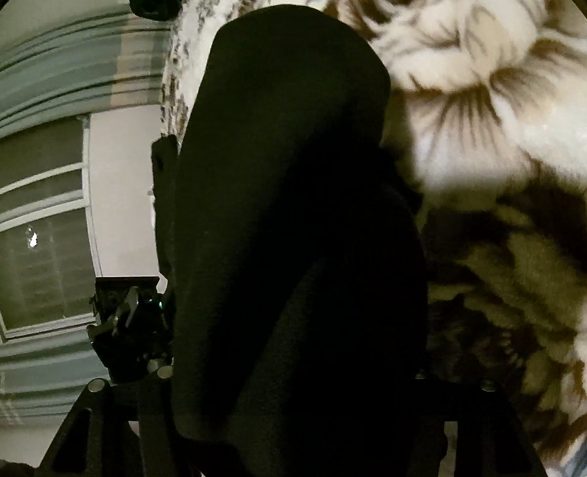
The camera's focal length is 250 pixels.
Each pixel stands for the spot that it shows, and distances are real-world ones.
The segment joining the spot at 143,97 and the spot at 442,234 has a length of 180.0 centimeters.
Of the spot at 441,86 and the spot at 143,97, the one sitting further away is the spot at 143,97.
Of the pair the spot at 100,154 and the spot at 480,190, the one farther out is the spot at 100,154.
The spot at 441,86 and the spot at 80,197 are 196.5 centimeters apart.
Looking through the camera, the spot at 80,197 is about 129.7 centimeters away.
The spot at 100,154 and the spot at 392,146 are 183.7 centimeters apart.
